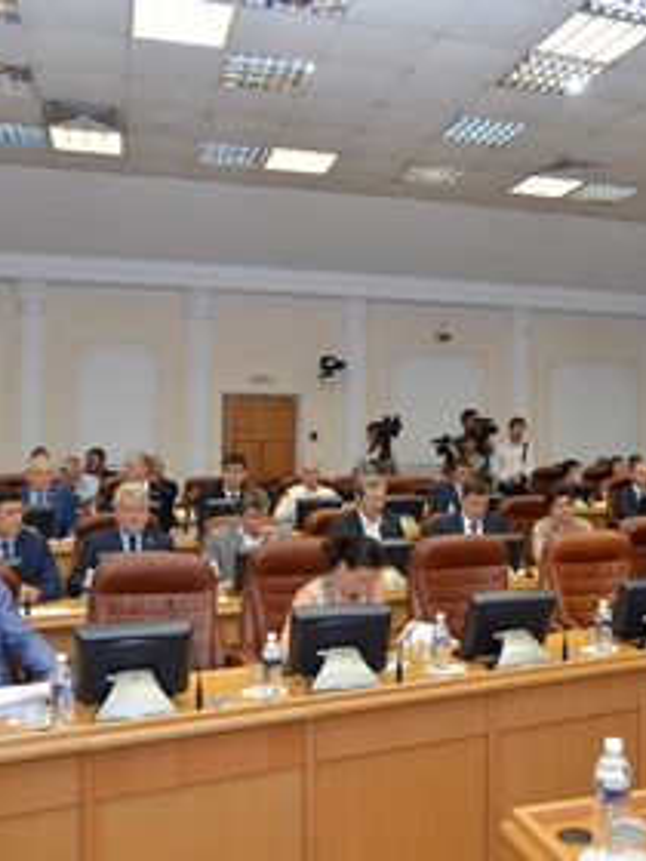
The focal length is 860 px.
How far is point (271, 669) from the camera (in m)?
3.007
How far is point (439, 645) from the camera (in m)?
3.337
